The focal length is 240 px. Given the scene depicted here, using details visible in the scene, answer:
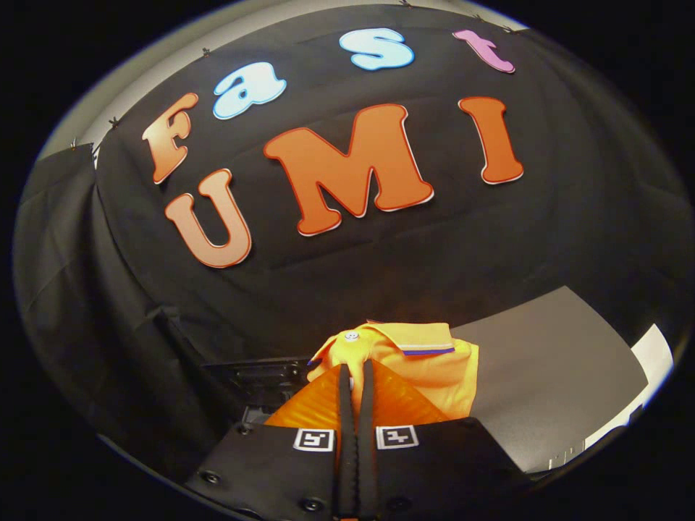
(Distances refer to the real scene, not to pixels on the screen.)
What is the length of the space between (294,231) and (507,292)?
0.720 m

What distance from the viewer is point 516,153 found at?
0.476 m

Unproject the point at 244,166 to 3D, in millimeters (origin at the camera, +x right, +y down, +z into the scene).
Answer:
(-274, -286, 542)

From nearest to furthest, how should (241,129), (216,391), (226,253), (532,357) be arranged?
(532,357), (241,129), (226,253), (216,391)

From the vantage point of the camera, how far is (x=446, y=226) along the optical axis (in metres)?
0.593

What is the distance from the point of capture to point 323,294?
71.3cm

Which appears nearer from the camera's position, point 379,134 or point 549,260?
point 379,134

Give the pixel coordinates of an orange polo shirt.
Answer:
(436, 370)

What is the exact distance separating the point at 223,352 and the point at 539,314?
120.1cm

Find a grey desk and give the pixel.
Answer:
[552,362]

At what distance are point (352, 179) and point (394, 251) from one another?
24.6 centimetres

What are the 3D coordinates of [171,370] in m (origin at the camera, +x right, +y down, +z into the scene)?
(-0.702, 0.484, 0.639)

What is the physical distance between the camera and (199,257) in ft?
2.260

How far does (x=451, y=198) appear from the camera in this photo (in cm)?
55.6

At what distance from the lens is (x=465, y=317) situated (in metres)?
0.725

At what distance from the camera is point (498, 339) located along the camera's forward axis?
533mm

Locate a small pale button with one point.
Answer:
[351, 336]

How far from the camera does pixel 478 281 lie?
0.661 m

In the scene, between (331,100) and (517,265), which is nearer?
(331,100)

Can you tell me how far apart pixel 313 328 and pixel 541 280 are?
2.781 ft
